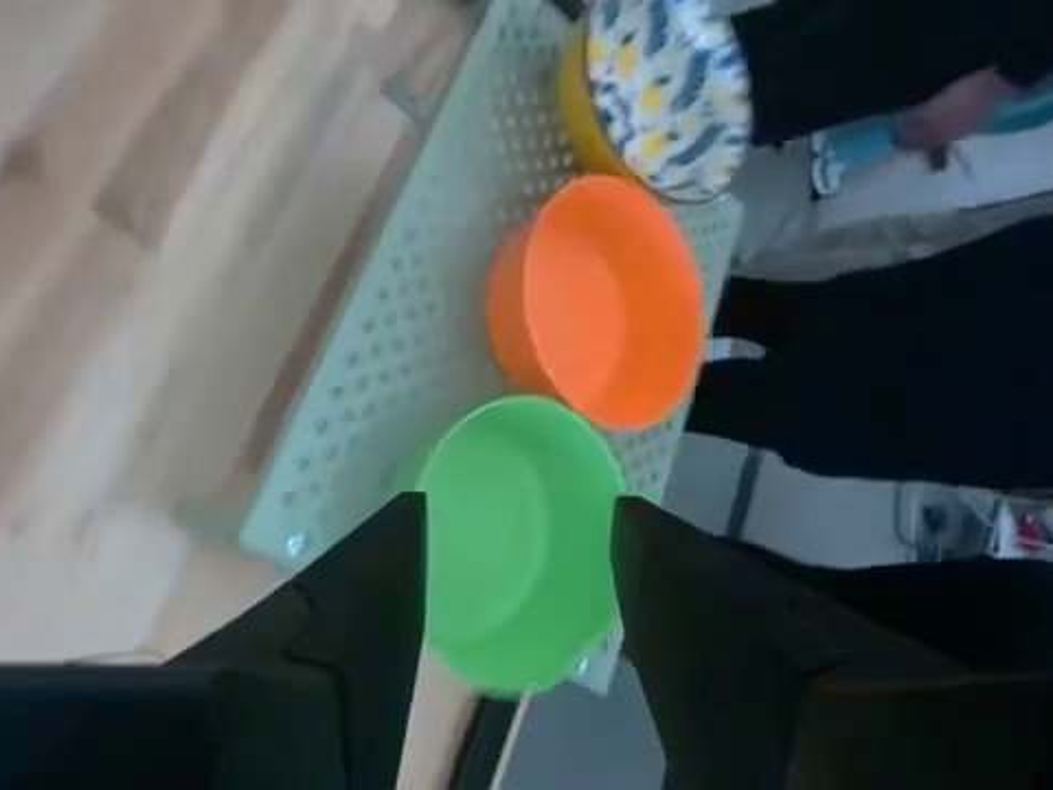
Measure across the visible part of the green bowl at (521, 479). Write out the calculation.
Physical size ~ 11.9 cm
Opposite edges: (507, 398), (541, 687)
Size in pixels = sqrt((541 - 507)**2 + (687 - 398)**2) = 291 px
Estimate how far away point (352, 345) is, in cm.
30.4
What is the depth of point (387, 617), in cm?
7.5
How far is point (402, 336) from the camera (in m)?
0.319
